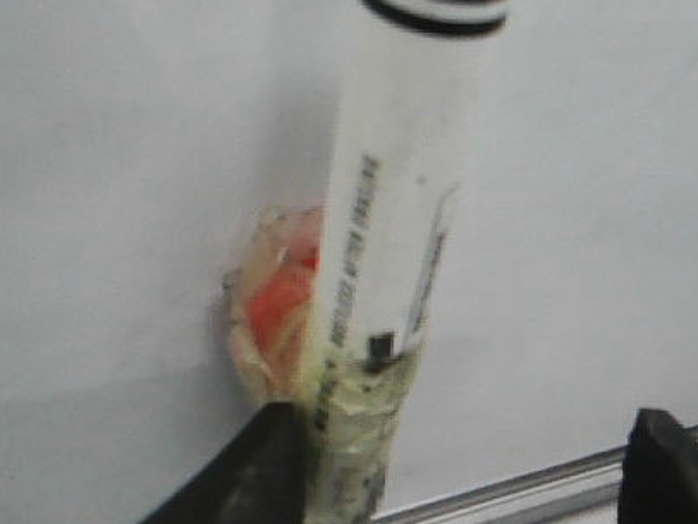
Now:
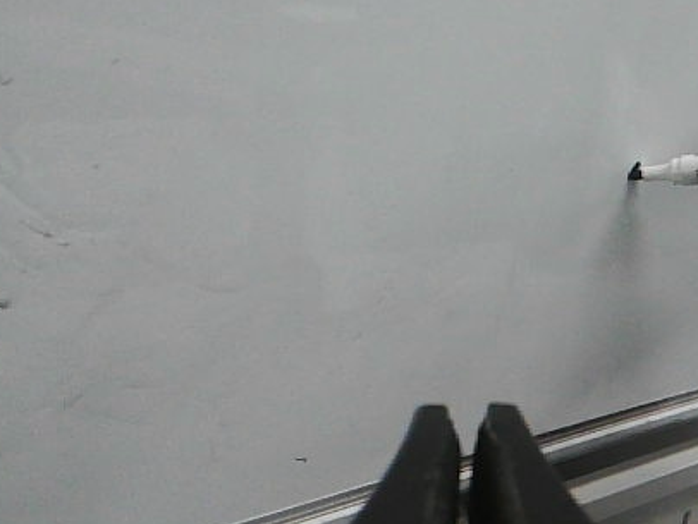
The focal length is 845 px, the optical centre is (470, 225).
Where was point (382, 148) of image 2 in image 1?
out of view
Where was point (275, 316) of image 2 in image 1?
[101, 257]
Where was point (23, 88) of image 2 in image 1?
out of view
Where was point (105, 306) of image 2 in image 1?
out of view
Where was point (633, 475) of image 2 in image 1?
out of view
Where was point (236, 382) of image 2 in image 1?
[31, 394]
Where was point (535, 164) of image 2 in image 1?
out of view
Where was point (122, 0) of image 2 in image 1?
out of view
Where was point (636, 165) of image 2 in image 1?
out of view
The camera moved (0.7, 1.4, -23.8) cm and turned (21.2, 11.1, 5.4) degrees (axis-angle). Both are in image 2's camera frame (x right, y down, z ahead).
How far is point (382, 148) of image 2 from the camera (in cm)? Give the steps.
Same point in image 1: out of view, so can't triangulate
Estimated depth ≈ 33.0 cm
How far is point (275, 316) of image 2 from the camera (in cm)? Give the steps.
Same point in image 1: (101, 257)
Lens distortion: small
Without the rotation = (101, 257) rotated by (-21.2, -11.1, -5.4) degrees = (-147, 670)
Disparity in x = -147 − 275 = -422 px
Pixels from centre = -147 − 470 = -617 px
Depth = (focal length × move right − pixels from centre × move ahead) ÷ disparity = (845 × 0.7 − (-617) × (-23.8)) ÷ (-422) = (591.5 − 14684.6) ÷ (-422) = -14093.1 ÷ (-422) = 33.4 cm
